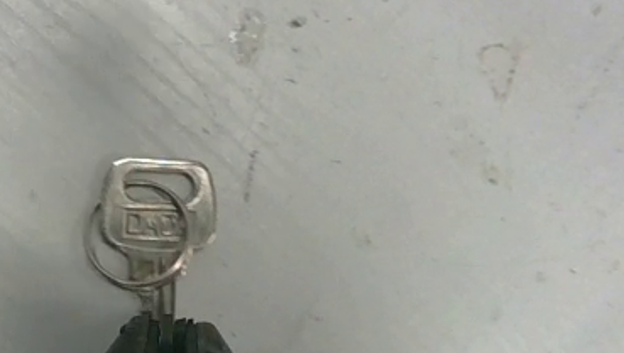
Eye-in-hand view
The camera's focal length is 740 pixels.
In the actual world, the point at column 268, row 173 is how far from the point at column 256, row 279? -> I'd say 2.4 cm.
In the actual world, the point at column 65, row 71 is how far from the point at column 66, row 284? -> I'd say 4.5 cm.
In the actual world, the point at column 24, row 117 is how far from the point at column 577, row 296? -> I'd say 13.5 cm.
Give me the range from the camera to the point at column 24, row 117. -> Around 14.6 cm.
What's the range from the camera to the point at column 66, row 284? -> The point at column 66, row 284 sits about 14.8 cm away.
Estimate the distance between the camera and the point at column 268, row 173. -> I'd estimate 16.3 cm.
Give the depth of the point at column 426, row 68 relative to the camera. -> The point at column 426, row 68 sits about 17.5 cm away.
Is the point at column 577, row 296 more remote from the camera than the point at column 65, row 71? -> yes
